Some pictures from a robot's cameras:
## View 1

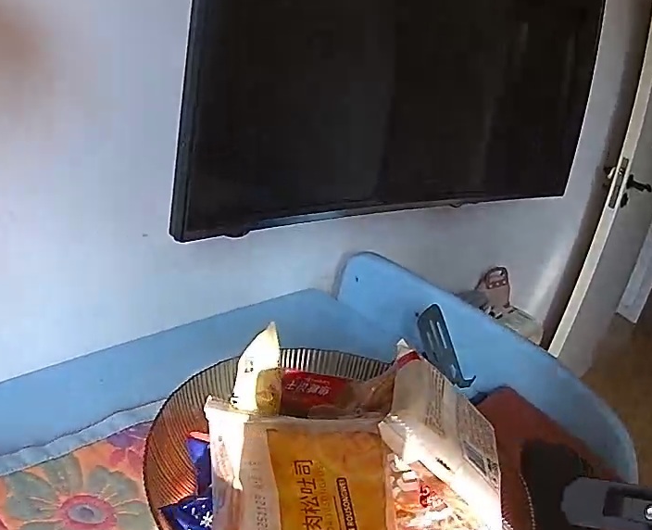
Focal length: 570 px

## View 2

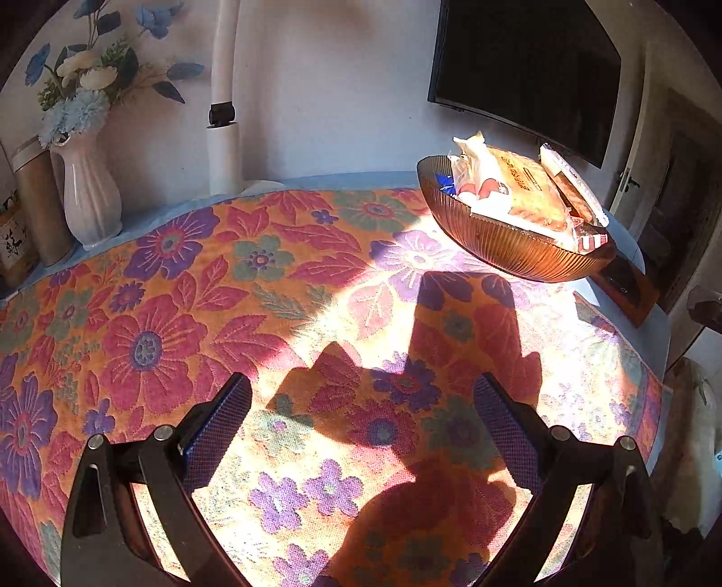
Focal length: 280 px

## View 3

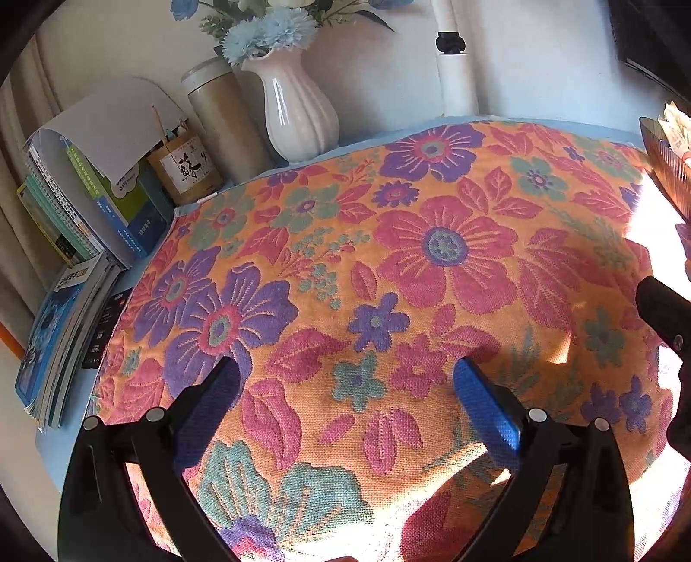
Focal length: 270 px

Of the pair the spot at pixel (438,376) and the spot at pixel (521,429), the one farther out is the spot at pixel (438,376).
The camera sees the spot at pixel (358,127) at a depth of 37.3 cm.
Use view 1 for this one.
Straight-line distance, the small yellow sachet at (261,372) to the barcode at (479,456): 15.0 cm.
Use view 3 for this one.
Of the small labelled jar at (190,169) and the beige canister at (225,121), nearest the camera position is the beige canister.
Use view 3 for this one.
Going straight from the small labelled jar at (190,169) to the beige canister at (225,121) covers 11.4 cm.
